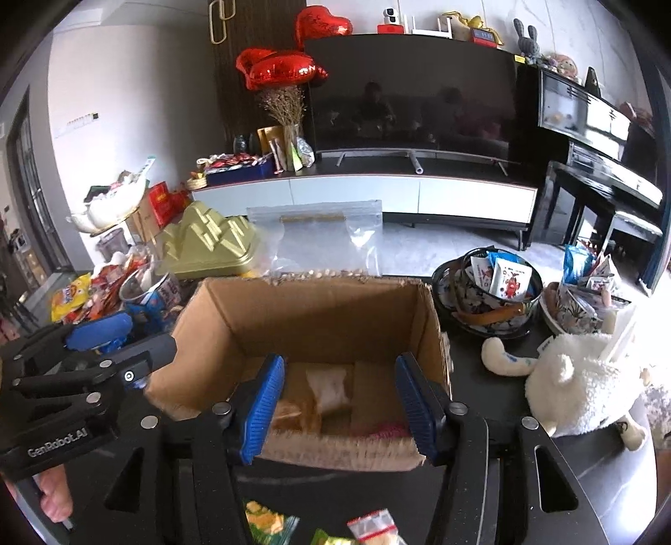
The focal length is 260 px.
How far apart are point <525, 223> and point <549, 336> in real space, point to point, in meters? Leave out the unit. 1.129
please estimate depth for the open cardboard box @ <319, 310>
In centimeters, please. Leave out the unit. 26.9
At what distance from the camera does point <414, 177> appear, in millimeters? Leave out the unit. 1105
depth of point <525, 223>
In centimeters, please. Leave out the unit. 112.4
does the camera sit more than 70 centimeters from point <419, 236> yep
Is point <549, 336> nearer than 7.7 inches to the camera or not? nope
